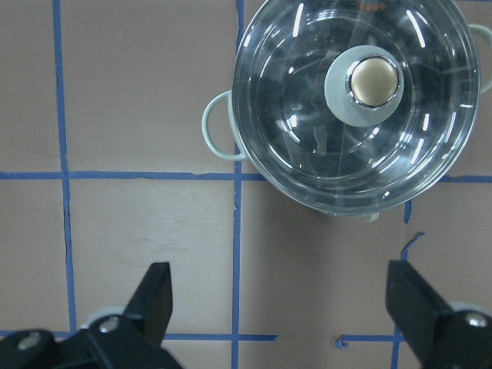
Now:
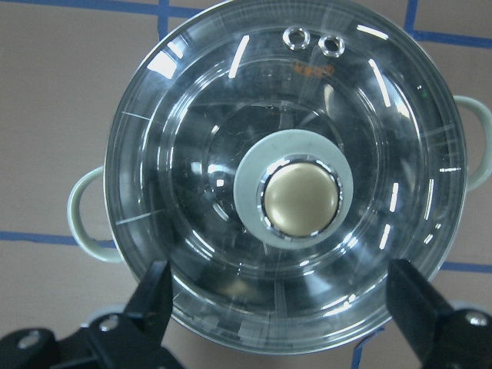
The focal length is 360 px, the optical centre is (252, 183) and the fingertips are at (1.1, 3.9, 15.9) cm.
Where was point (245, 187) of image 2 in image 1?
[333, 86]
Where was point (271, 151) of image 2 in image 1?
[348, 60]
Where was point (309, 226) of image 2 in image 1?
[381, 99]
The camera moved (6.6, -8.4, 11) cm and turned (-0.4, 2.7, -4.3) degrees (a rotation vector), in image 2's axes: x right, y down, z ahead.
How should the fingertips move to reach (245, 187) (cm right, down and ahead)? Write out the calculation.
In image 1: (333, 86)
Lens distortion: small
Without the rotation = (333, 86) rotated by (0.4, -2.7, 4.3) degrees = (323, 90)
Parallax in y = 90 - 187 = -97 px
Pixels from centre = 90 - 183 = -93 px
Depth = (focal length · move down - pixels from centre · move ahead) / parallax = (360 · (-8.4) - (-93) · 11) / (-97) = (-3024 - (-1023)) / (-97) = -2001 / (-97) = 20.6 cm
Right of the camera = (x - centre x) · depth / focal length = (245 - 252) · 20.6 / 360 = -0.4 cm
Down from the camera = (y - centre y) · depth / focal length = (187 - 183) · 20.6 / 360 = 0.2 cm
From the fingertips = (right, down, depth) - fingertips = (-0.4, 0.2, 20.6) - (1.1, 3.9, 15.9) = (-1.5, -3.7, 4.7) cm
Between the fingers? no
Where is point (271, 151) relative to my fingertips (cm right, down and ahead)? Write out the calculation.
In image 1: (348, 60)
Lens distortion: small
Without the rotation = (348, 60) rotated by (0.4, -2.7, 4.3) degrees = (339, 66)
Parallax in y = 66 - 151 = -85 px
Pixels from centre = 66 - 183 = -117 px
Depth = (focal length · move down - pixels from centre · move ahead) / parallax = (360 · (-8.4) - (-117) · 11) / (-85) = (-3024 - (-1287)) / (-85) = -1737 / (-85) = 20.4 cm
Right of the camera = (x - centre x) · depth / focal length = (271 - 252) · 20.4 / 360 = 1.1 cm
Down from the camera = (y - centre y) · depth / focal length = (151 - 183) · 20.4 / 360 = -1.8 cm
From the fingertips = (right, down, depth) - fingertips = (1.1, -1.8, 20.4) - (1.1, 3.9, 15.9) = (0.0, -5.7, 4.5) cm
Between the fingers? no
